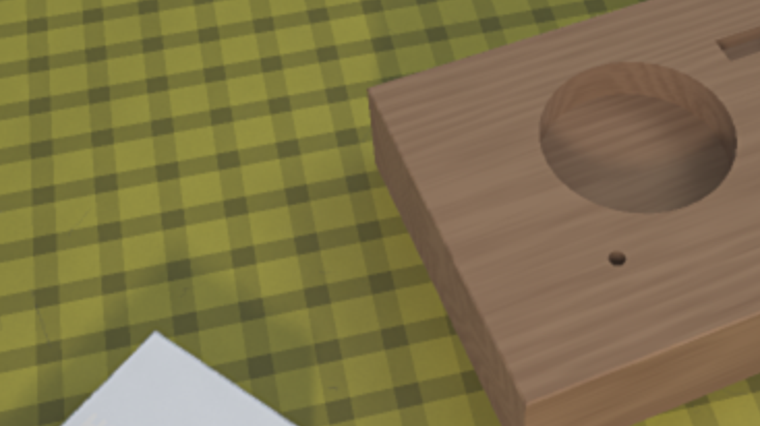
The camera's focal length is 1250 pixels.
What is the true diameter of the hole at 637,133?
4.8 cm.
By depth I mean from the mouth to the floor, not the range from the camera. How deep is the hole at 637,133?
1.2 cm.
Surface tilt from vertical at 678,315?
90 degrees.
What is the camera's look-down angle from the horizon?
53 degrees.
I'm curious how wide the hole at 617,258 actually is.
0.4 cm.
